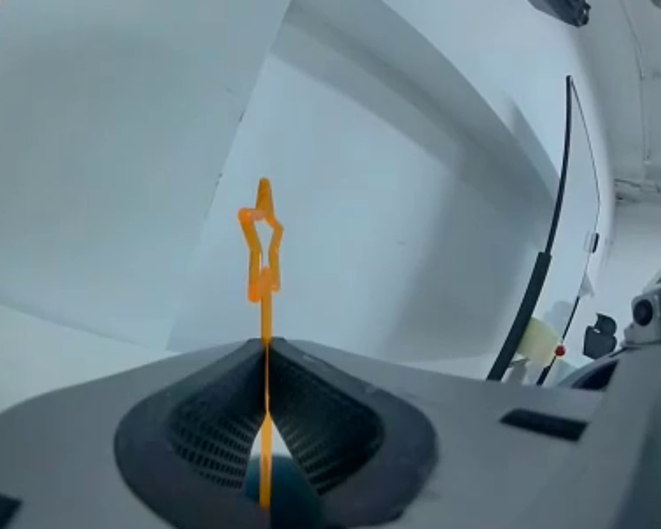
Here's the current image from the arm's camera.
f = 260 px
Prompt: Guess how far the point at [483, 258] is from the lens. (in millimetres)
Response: 1085 mm

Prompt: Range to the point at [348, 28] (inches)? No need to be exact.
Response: 19 in

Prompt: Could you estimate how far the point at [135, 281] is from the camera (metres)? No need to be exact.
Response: 0.28 m

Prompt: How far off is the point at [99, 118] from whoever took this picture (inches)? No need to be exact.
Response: 8 in

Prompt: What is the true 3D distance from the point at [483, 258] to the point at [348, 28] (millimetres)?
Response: 978 mm

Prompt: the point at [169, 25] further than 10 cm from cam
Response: yep

